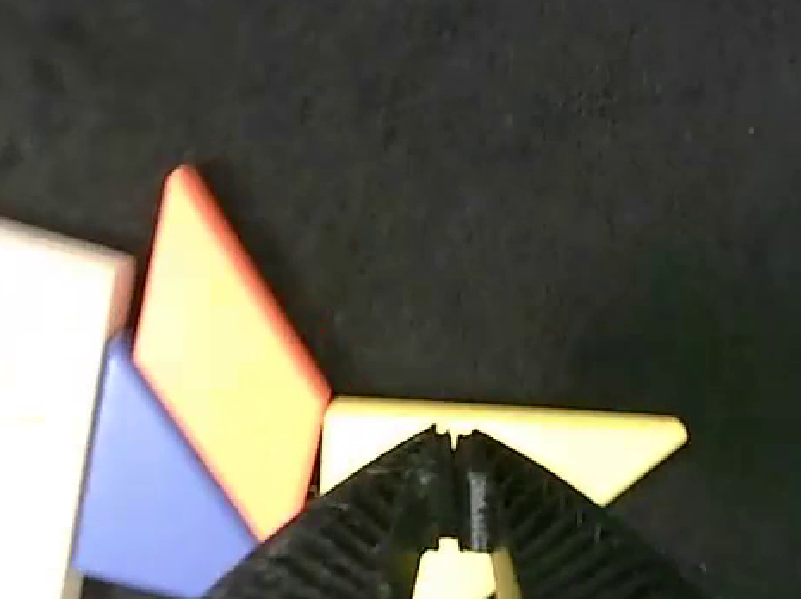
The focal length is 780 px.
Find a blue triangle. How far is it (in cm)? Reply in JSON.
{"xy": [152, 501], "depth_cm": 15.8}
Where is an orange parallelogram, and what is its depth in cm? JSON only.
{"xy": [221, 351], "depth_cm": 15.1}
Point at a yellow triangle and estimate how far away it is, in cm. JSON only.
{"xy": [558, 446], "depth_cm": 15.9}
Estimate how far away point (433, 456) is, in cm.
12.5
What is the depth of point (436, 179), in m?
0.146
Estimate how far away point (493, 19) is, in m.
0.140
